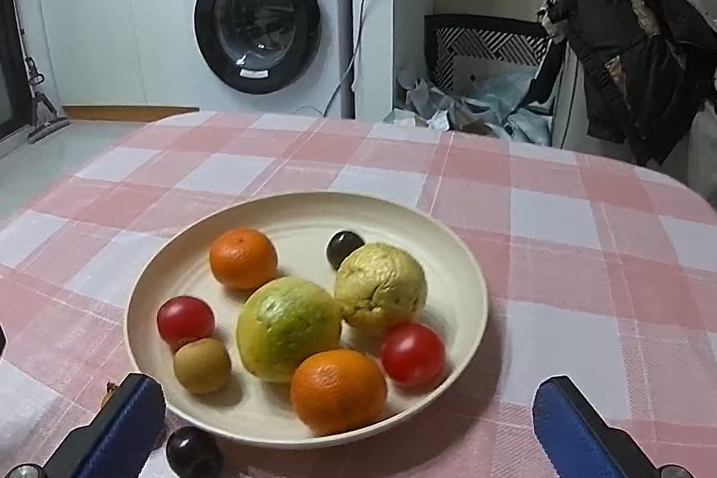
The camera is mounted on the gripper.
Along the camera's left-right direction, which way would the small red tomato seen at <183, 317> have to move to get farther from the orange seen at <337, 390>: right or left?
left

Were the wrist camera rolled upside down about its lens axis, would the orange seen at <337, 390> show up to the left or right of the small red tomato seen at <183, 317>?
left

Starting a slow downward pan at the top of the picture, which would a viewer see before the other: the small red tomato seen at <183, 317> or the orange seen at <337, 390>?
the small red tomato

